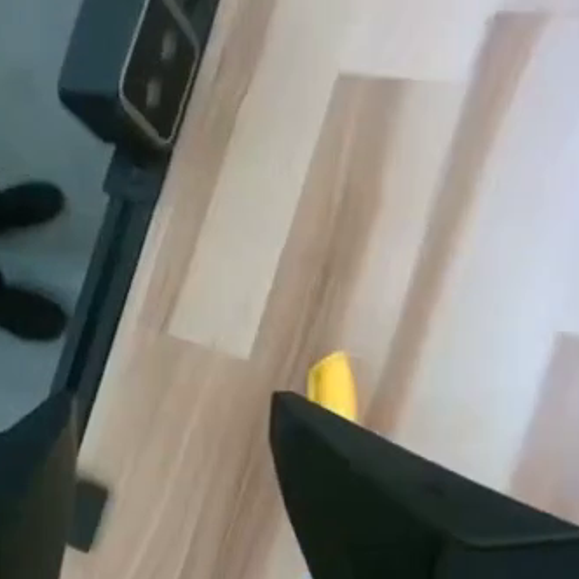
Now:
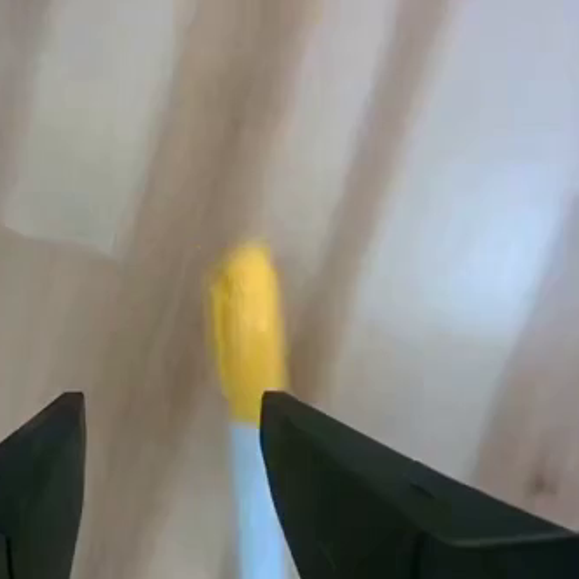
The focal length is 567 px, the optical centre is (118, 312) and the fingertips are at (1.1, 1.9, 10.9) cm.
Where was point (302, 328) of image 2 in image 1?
[370, 414]
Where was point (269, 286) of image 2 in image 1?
[347, 378]
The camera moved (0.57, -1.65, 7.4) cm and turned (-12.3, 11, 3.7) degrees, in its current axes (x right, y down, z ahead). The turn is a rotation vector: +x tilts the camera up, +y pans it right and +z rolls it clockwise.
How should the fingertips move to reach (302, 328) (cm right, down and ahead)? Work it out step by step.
Match in image 1: (370, 414)
Lens distortion: small
With the camera's turn undone = (370, 414) rotated by (12.3, -11, -3.7) degrees = (248, 277)
Disparity in x = 248 - 302 = -54 px
Pixels from centre = 248 - 118 = 130 px
Depth = (focal length · move right - pixels from centre · move ahead) / disparity = (567 · 0.57 - 130 · 7.4) / (-54) = (323.19 - 962) / (-54) = -638.81 / (-54) = 11.8 cm
Right of the camera = (x - centre x) · depth / focal length = (302 - 118) · 11.8 / 567 = 3.8 cm
Down from the camera = (y - centre y) · depth / focal length = (328 - 312) · 11.8 / 567 = 0.3 cm
Offset = (right, down, depth) - fingertips = (3.8, 0.3, 11.8) - (1.1, 1.9, 10.9) = (2.7, -1.6, 0.9) cm
If I closed now, would that point be between the fingertips? maybe
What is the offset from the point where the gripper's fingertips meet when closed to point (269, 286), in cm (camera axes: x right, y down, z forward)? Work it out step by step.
Match in image 1: (347, 378)
Lens distortion: small
With the camera's turn undone = (347, 378) rotated by (12.3, -11, -3.7) degrees = (228, 245)
Disparity in x = 228 - 269 = -41 px
Pixels from centre = 228 - 118 = 110 px
Depth = (focal length · move right - pixels from centre · move ahead) / disparity = (567 · 0.57 - 110 · 7.4) / (-41) = (323.19 - 814) / (-41) = -490.81 / (-41) = 12.0 cm
Right of the camera = (x - centre x) · depth / focal length = (269 - 118) · 12.0 / 567 = 3.2 cm
Down from the camera = (y - centre y) · depth / focal length = (286 - 312) · 12.0 / 567 = -0.6 cm
Offset = (right, down, depth) - fingertips = (3.2, -0.6, 12.0) - (1.1, 1.9, 10.9) = (2.1, -2.5, 1.1) cm
If I closed now, would that point be between the fingertips? no
